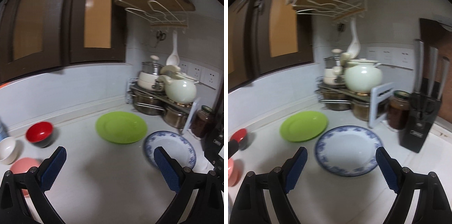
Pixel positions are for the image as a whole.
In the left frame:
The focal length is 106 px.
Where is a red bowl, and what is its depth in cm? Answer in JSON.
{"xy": [40, 133], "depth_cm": 35.4}
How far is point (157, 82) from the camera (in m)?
0.453
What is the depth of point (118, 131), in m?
0.422
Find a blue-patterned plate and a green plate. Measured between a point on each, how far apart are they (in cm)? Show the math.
Blue-patterned plate: at (170, 148), depth ~ 33.8 cm
Green plate: at (120, 127), depth ~ 44.5 cm
Difference in the image plane ~ 19.2 cm
Depth difference = 44.5 - 33.8 = 10.7 cm
Straight-line distance = sqrt(difference in the image plane**2 + depth difference**2) = sqrt(19.2**2 + 10.7**2) = 22.0 cm
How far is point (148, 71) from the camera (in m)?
0.472
